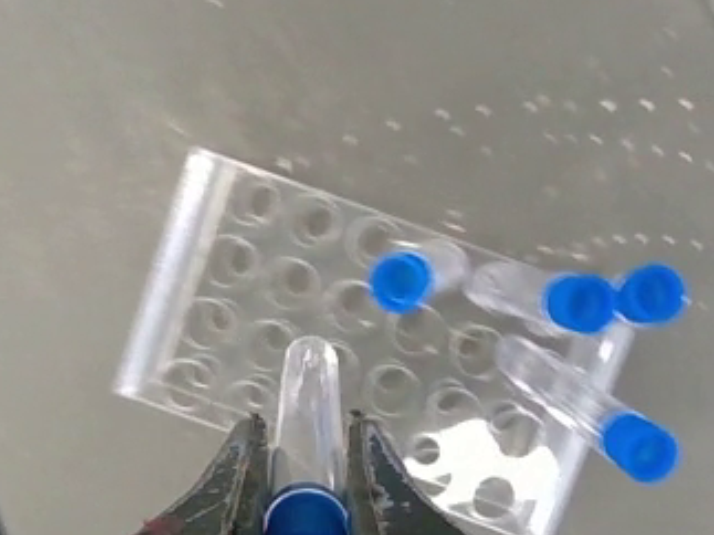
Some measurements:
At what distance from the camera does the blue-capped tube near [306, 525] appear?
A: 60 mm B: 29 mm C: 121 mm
C
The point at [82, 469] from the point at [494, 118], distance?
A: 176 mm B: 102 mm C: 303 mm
A
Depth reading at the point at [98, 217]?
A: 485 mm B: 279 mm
B
